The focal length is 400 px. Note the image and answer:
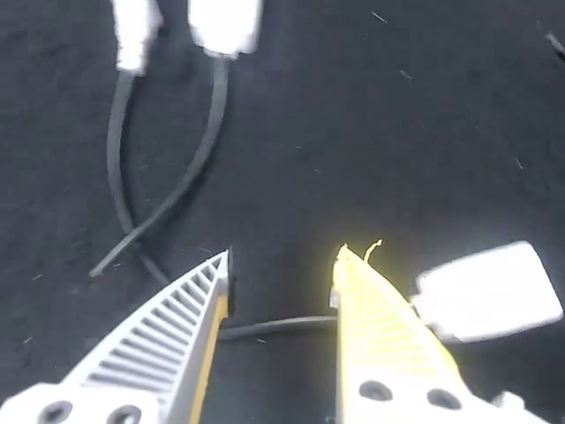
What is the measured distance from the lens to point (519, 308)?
0.541 ft

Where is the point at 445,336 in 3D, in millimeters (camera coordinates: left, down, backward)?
(-72, 54, -167)

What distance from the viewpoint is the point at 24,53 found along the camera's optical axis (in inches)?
9.03

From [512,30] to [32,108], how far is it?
288 mm

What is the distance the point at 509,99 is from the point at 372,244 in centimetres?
12.4

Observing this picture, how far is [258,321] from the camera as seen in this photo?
176 millimetres

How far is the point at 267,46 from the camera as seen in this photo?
0.240m

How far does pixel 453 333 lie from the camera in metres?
0.162

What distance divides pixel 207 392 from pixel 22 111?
0.172 meters

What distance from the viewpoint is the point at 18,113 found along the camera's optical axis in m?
0.213

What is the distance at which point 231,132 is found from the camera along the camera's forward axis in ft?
0.705

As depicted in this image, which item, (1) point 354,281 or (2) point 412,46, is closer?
(1) point 354,281

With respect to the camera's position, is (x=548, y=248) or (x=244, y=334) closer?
(x=244, y=334)

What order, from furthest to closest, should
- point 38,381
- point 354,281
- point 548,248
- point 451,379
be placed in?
point 548,248 > point 38,381 > point 354,281 > point 451,379

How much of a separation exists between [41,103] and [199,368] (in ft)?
0.614

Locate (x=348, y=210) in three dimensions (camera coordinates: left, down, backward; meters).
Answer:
(-0.038, 0.002, -0.199)

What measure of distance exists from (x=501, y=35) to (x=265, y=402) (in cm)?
25.2

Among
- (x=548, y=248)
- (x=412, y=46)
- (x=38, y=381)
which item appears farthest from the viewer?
(x=412, y=46)

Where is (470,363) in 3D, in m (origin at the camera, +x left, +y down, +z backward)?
(-0.085, 0.067, -0.172)

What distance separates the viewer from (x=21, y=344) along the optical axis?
168 millimetres

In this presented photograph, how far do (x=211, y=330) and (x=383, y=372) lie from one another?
0.046 meters

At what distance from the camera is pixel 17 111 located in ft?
0.700

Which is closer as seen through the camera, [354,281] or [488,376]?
[354,281]
